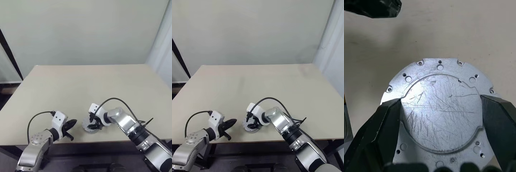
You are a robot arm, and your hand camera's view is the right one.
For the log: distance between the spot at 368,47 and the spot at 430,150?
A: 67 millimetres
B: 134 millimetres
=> B
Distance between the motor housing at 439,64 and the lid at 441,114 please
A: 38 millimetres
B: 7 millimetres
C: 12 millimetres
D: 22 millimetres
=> A
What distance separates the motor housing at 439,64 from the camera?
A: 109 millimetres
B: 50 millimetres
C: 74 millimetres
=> A
